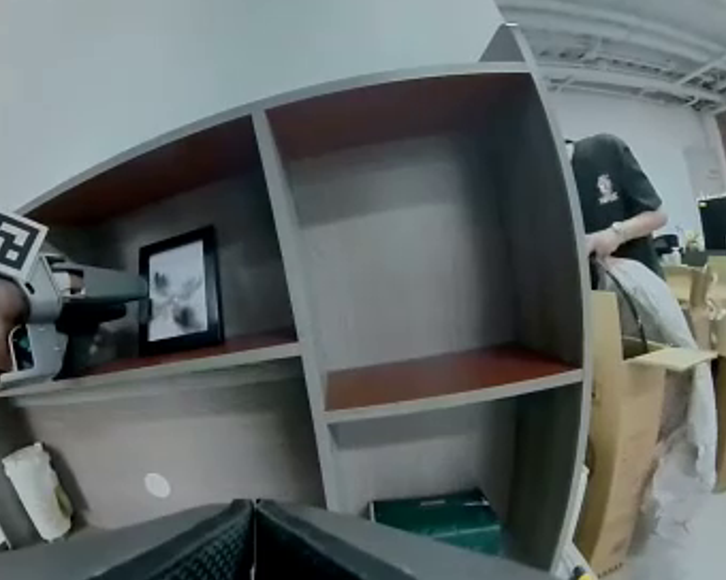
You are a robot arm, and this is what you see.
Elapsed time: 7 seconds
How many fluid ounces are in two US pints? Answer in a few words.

32 fluid ounces

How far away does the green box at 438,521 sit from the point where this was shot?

around 36.6 cm

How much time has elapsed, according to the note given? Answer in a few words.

7 seconds

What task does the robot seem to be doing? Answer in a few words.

Placing or picking up a framed picture.

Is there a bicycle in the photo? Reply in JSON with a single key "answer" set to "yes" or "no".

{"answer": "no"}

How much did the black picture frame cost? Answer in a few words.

Can't tell from the photo.

